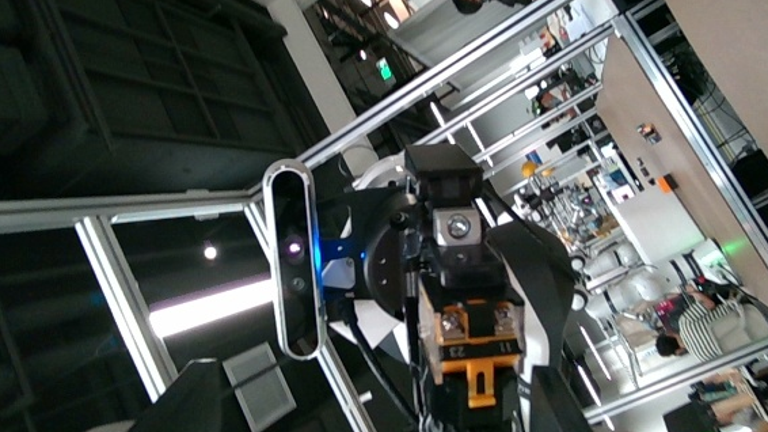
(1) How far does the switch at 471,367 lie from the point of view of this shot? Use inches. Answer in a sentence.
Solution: Its depth is about 8.7 inches.
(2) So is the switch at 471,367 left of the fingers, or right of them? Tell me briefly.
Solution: From what I can see, right.
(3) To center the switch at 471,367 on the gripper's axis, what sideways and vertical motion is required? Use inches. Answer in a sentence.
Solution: Shift 1.4 inches to the right and 0.9 inches down.
